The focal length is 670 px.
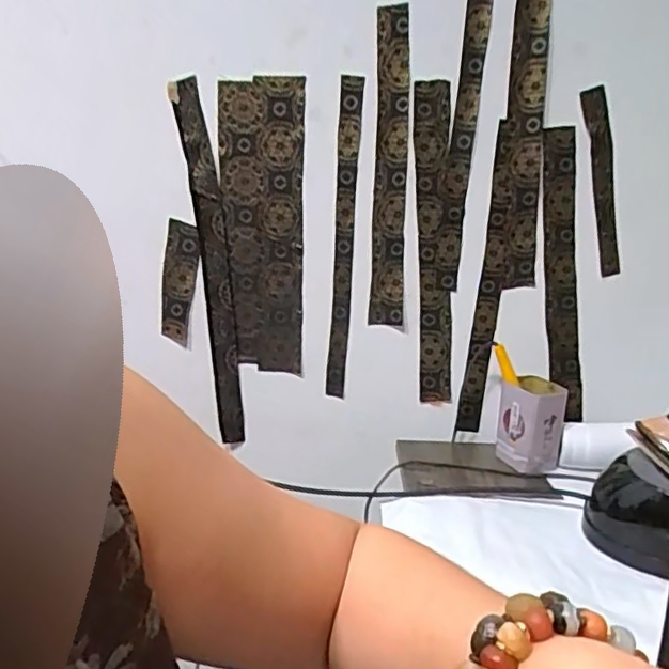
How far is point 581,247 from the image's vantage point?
38.12 inches

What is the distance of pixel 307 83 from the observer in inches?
35.83

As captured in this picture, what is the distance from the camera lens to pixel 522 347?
961 millimetres

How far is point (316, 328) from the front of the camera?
3.200ft

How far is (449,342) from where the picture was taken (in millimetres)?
972

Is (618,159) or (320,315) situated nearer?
(618,159)

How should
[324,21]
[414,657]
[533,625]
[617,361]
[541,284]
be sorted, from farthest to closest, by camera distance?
1. [617,361]
2. [541,284]
3. [324,21]
4. [414,657]
5. [533,625]

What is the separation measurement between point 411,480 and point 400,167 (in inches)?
16.66

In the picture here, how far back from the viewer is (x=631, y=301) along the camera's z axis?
1018mm

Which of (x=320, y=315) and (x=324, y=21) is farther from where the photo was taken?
(x=320, y=315)

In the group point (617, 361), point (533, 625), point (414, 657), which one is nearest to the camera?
point (533, 625)

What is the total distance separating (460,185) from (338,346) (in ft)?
0.946

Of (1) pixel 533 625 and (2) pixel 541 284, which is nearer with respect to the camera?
(1) pixel 533 625

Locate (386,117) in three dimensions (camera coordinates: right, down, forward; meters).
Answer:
(0.069, -0.288, 0.886)

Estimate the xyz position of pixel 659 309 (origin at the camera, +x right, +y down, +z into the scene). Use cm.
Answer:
(49.9, -3.9, 102.5)

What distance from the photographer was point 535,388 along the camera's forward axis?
35.54 inches

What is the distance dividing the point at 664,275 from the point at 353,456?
1.731ft

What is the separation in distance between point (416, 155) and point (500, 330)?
27.5 centimetres

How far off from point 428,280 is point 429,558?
2.116 ft

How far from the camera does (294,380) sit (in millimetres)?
989

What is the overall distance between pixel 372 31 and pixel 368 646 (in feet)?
2.527

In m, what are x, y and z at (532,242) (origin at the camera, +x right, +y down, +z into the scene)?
(0.275, -0.128, 0.928)

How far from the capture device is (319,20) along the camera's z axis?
2.759 ft
